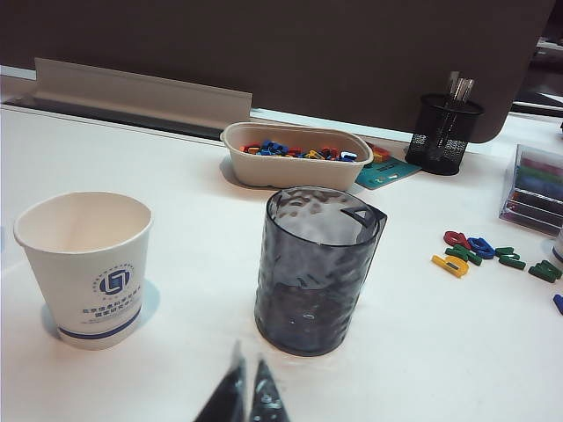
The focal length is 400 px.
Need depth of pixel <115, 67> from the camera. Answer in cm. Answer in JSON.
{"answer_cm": 68.5}
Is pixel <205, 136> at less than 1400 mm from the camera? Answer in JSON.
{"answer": true}
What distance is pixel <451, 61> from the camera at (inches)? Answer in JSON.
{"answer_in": 24.3}
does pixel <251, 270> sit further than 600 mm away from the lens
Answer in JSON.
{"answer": false}
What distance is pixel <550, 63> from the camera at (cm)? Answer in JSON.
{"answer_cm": 92.9}
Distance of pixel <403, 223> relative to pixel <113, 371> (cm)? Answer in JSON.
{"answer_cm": 33.0}
